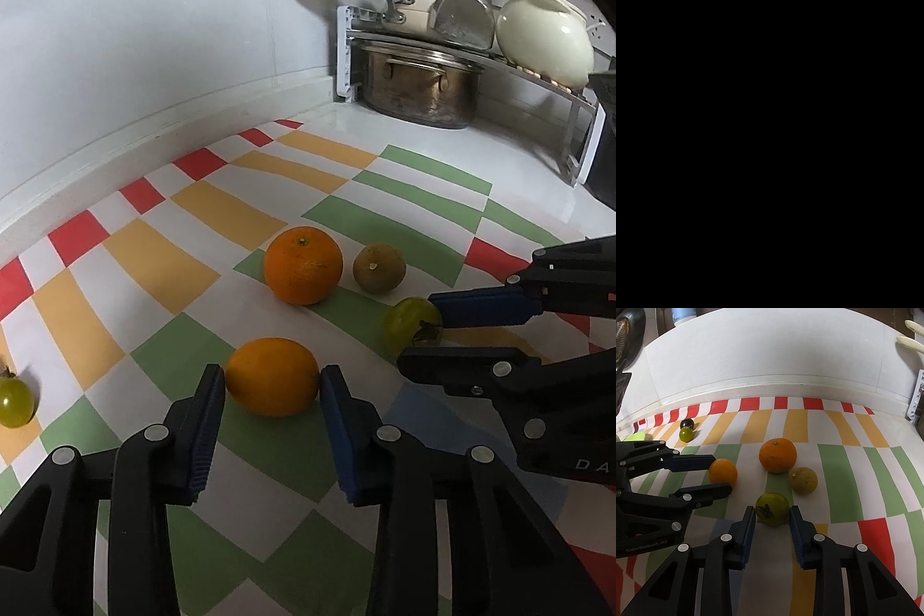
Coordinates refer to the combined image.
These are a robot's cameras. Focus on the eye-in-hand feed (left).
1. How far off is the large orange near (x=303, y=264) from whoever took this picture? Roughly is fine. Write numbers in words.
fifteen centimetres
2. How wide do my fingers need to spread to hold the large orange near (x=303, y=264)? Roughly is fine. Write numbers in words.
four centimetres
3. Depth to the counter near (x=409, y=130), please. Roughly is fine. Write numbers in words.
thirty-six centimetres
